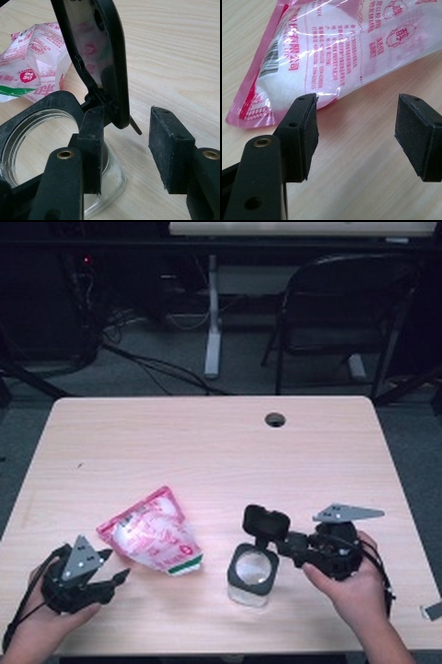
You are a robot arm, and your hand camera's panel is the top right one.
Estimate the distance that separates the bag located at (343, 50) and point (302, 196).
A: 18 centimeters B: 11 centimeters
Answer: B
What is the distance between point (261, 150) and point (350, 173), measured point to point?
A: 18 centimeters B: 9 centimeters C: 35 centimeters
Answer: B
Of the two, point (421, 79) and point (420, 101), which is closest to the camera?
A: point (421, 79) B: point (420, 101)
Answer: B
